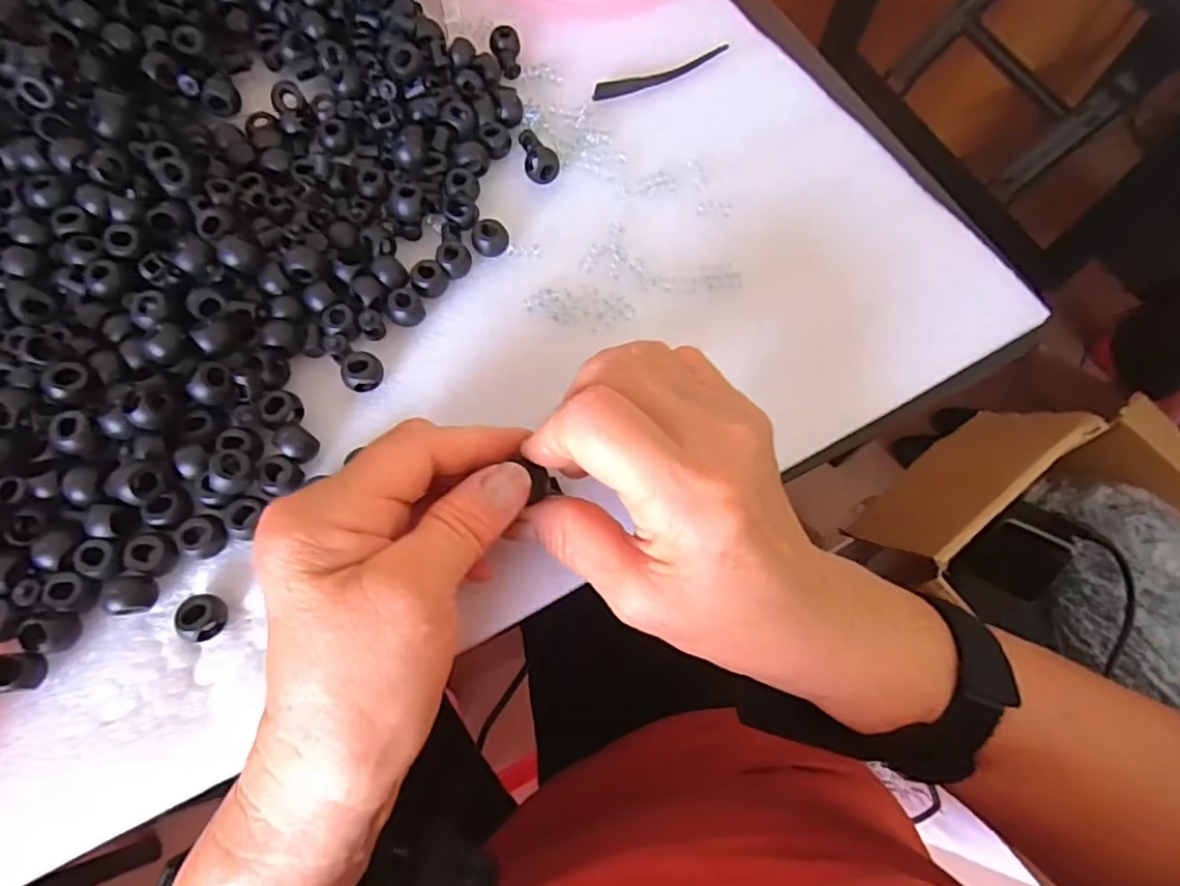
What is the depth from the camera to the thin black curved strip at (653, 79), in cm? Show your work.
Opposite edges: (593, 92), (726, 50)
Real span across the line of sight ≈ 8.1 cm
Apparent span = √((726 - 593)² + (92 - 50)²) = 139 px
Focal length ≈ 630 px
Depth = focal length × real span / apparent span = 630 × 8.1 / 139 = 36.7 cm
